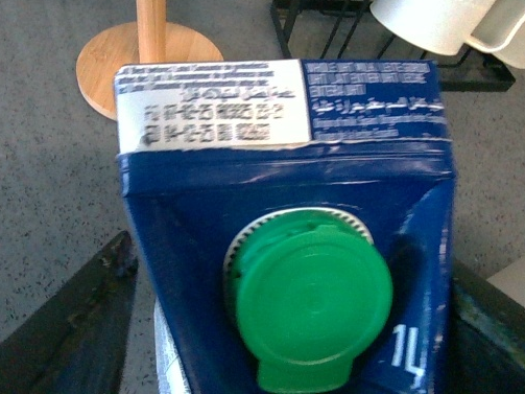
Q1. If you stood facing the lens, would the green cap at pixel (310, 286) be on your right compared to the wooden mug tree?
a. no
b. yes
A1. a

Q2. Applying a synthetic depth-of-field filter focused right near the lens, which would lose more detail, the wooden mug tree or the green cap at pixel (310, 286)?
a. the wooden mug tree
b. the green cap
A2. a

Q3. If a flash went off at the camera, which object would its light reach first, the wooden mug tree or the green cap at pixel (310, 286)?
a. the wooden mug tree
b. the green cap
A3. b

Q4. In Hebrew reading order, which of the green cap at pixel (310, 286) or the wooden mug tree would be read first?
a. the wooden mug tree
b. the green cap
A4. b

Q5. If the items were listed from top to bottom as they appear in the image, would the green cap at pixel (310, 286) come before the wooden mug tree?
a. no
b. yes
A5. a

